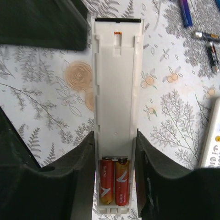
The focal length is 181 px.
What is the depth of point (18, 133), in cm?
25.1
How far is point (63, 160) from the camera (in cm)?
8.5
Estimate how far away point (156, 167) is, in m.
0.07
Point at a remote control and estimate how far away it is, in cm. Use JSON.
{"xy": [114, 92], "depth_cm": 10.8}
